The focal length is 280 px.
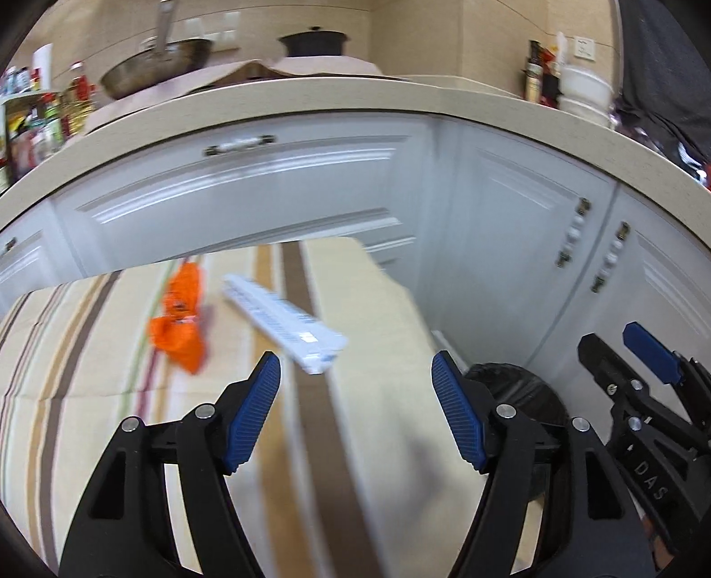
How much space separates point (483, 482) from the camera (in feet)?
0.45

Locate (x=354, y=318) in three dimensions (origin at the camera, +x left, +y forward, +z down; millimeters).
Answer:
(1, 255, 27)

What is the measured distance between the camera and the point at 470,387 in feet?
0.29

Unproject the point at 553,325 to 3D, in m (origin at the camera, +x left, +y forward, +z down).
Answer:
(-0.361, 0.411, 0.068)

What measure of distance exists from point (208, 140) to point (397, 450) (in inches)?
18.87

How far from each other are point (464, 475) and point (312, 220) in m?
0.51

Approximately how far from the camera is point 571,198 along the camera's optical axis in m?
0.31

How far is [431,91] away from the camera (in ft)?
1.46

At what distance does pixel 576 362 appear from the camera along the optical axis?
36.8cm

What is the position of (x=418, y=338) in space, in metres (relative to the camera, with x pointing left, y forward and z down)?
(-0.056, 0.240, 0.044)

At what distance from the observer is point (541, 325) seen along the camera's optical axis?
435 mm

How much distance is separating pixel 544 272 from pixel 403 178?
0.36 m

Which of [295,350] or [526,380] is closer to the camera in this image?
[295,350]

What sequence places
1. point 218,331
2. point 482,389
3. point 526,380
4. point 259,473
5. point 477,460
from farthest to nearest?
1. point 526,380
2. point 218,331
3. point 259,473
4. point 482,389
5. point 477,460

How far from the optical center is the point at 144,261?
16.66 inches

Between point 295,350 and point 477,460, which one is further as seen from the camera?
point 295,350

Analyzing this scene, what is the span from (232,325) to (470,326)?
22.45 inches

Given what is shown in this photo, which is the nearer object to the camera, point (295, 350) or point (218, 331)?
point (295, 350)

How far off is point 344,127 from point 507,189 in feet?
1.05

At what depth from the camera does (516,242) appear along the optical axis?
450mm

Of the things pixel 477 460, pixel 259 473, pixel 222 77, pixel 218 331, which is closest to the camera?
pixel 477 460

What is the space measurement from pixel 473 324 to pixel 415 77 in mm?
732
